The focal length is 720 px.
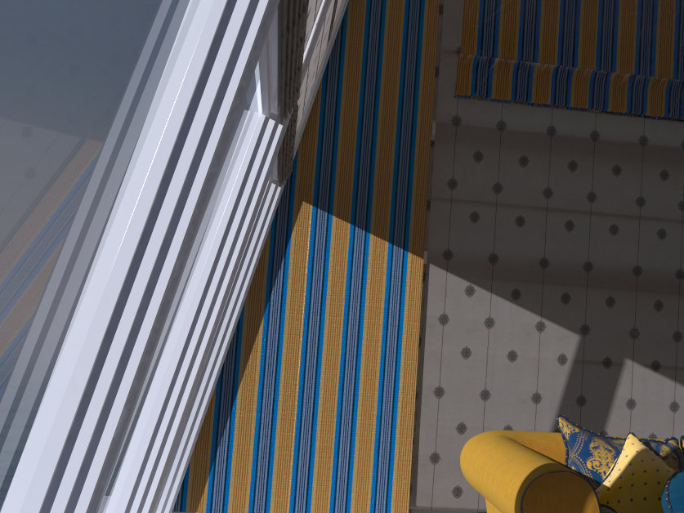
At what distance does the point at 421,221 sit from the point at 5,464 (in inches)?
734

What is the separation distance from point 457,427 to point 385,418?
0.49m

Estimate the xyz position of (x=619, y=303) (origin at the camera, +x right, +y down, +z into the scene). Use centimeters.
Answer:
(188, 32, 485)

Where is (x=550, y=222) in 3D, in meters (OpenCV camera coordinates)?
(1.40, -0.23, 4.86)

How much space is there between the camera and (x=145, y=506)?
9.78ft

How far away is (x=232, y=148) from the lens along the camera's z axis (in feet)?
67.9

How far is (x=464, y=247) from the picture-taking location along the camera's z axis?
4794 millimetres

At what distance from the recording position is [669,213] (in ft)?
16.2

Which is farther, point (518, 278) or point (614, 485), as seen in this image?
point (518, 278)

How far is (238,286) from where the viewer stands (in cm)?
450

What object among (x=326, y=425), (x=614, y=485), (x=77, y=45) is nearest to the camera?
(x=614, y=485)

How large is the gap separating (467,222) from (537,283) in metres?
0.62

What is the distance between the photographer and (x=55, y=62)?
22.4m

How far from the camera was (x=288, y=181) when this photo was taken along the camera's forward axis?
15.4 feet

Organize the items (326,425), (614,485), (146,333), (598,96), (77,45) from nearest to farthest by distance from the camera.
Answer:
(146,333), (614,485), (326,425), (598,96), (77,45)

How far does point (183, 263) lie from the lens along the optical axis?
5.35 feet

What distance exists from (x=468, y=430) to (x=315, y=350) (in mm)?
1138

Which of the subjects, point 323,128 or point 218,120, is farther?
point 323,128

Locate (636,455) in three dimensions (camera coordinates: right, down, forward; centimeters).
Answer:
(125, 85, 302)

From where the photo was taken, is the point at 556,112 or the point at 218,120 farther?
the point at 556,112

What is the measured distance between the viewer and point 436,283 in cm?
475

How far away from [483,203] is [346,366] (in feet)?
4.64

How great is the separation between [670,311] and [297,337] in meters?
2.54
